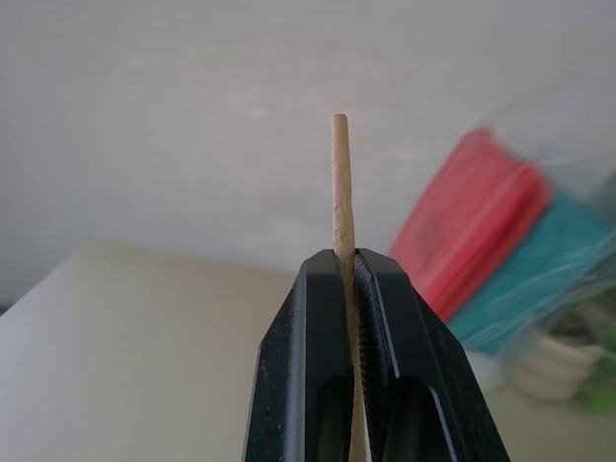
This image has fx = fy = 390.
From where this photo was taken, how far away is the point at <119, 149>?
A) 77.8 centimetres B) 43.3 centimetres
A) 77.8 centimetres

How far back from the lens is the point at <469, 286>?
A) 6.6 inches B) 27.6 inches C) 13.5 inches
C) 13.5 inches

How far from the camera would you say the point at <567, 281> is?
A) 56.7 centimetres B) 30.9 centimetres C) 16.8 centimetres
B) 30.9 centimetres

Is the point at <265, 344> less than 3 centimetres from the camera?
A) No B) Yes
A) No

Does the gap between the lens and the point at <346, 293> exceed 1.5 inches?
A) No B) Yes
B) Yes

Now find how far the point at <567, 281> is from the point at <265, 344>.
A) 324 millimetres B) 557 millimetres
A) 324 millimetres

